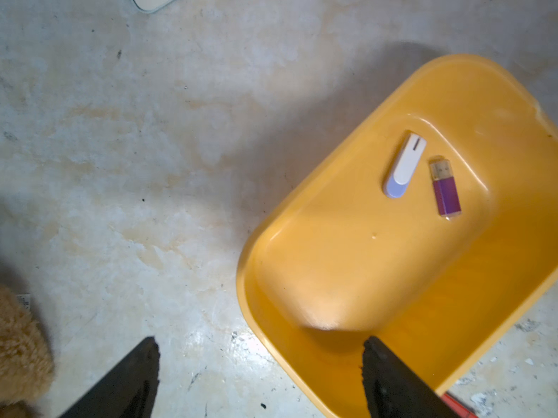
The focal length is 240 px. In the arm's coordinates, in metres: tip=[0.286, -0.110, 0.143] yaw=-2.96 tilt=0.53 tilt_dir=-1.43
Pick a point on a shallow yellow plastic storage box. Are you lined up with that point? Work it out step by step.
Shallow yellow plastic storage box: at (355, 264)
Spot straight below the gripper: (264, 280)
Error right in the image ≈ 0.086 m
Error up in the image ≈ 0.013 m
Image right, in the arm's axes = (cos(yaw), sin(yaw)) = (cos(-2.96), sin(-2.96)) = (-0.984, -0.181)
Image up, in the arm's axes = (-sin(yaw), cos(yaw)) = (0.181, -0.984)
Move = error right × image right + error up × image up = 0.086 × (-0.984, -0.181) + 0.013 × (0.181, -0.984) = (-0.082, -0.028) m
Target = tip + move = (0.286, -0.110) + (-0.082, -0.028) = (0.204, -0.138) m
Length of the move = √((-0.082)² + (-0.028)²) = 0.087 m
Lined up (within 0.02 m)? 0.087 ≥ 0.02, so no
